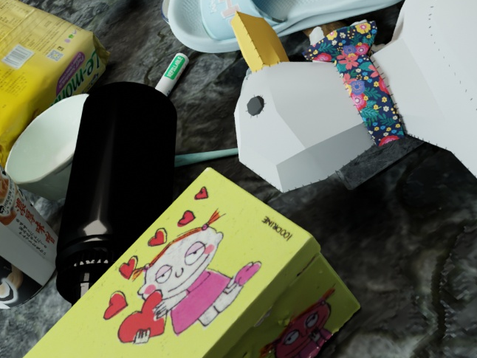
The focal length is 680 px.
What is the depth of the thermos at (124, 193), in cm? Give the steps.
Edges: (115, 82), (74, 303)
True span across the line of sight ≈ 18.2 cm
Apparent span = √((115 - 74)² + (303 - 82)²) = 225 px
Distance from the camera = focal length × true span / apparent span = 680 × 18.2 / 225 = 55.0 cm
